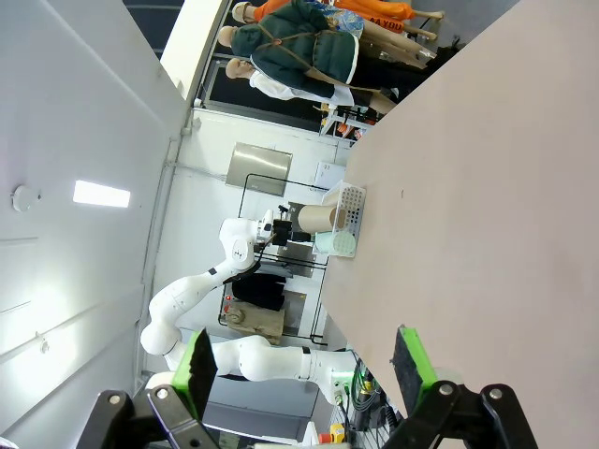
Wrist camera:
The distance between the camera and the spot at [459, 68] comes out to 1.5 ft.
The spot at [93, 258] has a depth from the camera of 8.5 ft.
From where the picture was taken, the spot at [388, 406] is about 2.5 ft away.
The camera sees the spot at [378, 183] at a depth of 2.7 ft.
